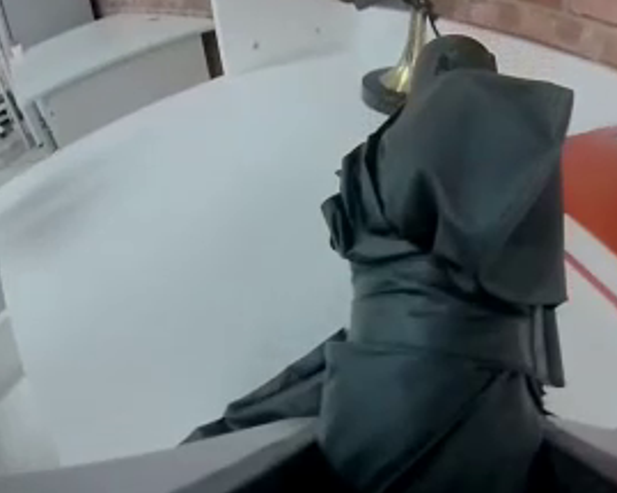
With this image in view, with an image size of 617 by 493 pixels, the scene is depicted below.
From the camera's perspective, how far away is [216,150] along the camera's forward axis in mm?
366

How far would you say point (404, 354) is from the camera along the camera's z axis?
0.285 ft

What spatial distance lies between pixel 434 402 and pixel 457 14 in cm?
61.6

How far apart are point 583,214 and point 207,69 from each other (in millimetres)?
1134

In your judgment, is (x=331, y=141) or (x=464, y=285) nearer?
(x=464, y=285)

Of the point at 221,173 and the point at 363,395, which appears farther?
the point at 221,173

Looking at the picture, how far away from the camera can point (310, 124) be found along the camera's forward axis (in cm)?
38.1

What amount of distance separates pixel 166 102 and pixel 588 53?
60.4 centimetres

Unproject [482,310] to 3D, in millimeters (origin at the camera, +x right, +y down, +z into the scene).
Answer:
(44, 17, 81)

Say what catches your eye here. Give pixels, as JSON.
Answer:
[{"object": "umbrella", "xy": [441, 264]}]

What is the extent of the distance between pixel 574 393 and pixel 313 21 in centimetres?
65.7

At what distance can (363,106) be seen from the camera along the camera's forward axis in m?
0.402

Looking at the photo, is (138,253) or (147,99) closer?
(138,253)

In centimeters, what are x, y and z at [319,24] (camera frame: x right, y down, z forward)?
(-0.1, -39.7, 58.0)

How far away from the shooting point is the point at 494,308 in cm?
8.1

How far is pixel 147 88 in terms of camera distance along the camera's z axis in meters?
0.962

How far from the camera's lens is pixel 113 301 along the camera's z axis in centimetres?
24.7

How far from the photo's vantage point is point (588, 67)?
31.7 cm
